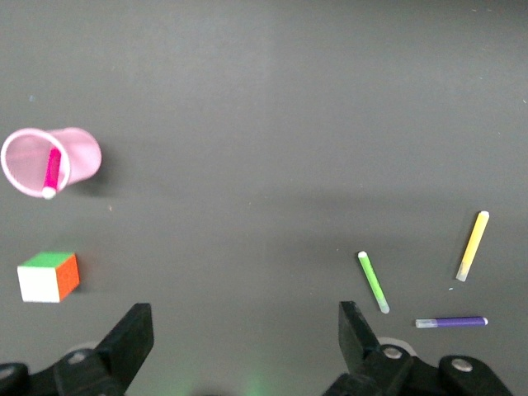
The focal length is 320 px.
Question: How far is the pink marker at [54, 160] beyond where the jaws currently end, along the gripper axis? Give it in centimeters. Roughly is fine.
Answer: 30 centimeters

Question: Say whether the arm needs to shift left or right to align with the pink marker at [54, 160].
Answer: left

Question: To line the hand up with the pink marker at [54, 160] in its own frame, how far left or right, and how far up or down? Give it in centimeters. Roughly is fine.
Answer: left: 30 centimeters and up: 10 centimeters

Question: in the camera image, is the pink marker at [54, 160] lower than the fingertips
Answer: no

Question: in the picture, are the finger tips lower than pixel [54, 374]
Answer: no

